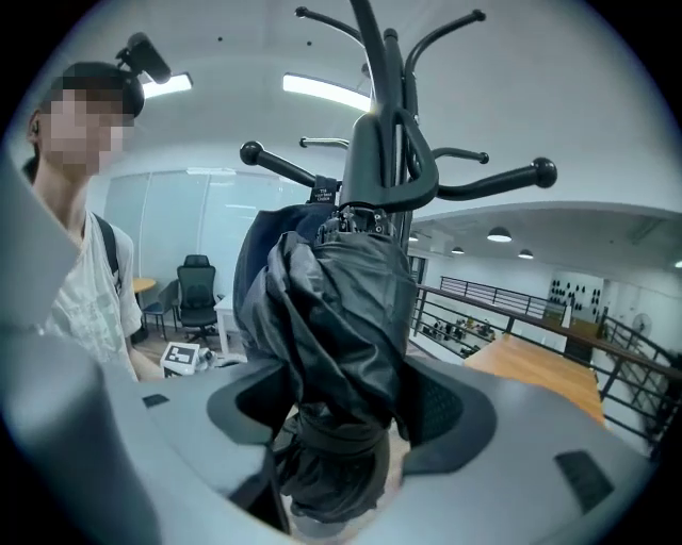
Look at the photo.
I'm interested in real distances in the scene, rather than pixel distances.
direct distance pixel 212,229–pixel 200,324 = 1.33 m
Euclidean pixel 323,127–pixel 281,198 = 1.21 m
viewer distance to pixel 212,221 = 1.86 m
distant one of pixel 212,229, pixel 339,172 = Pixel 339,172
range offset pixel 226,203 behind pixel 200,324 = 0.60 m
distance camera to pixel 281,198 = 2.23 m
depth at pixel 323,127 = 1.80 m
